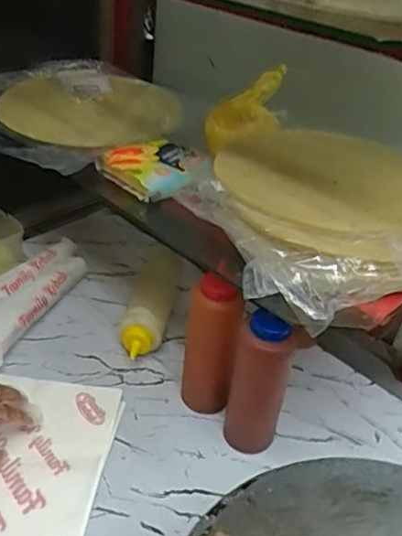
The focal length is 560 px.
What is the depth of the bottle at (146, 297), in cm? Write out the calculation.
Edges: (168, 250), (132, 359)
Real size ≈ 17.4 cm
Size in pixels = √((168 − 132)² + (359 − 250)²) = 115 px
Depth = focal length × real size ÷ size in pixels = 560 × 17.4 ÷ 115 = 84.7 cm
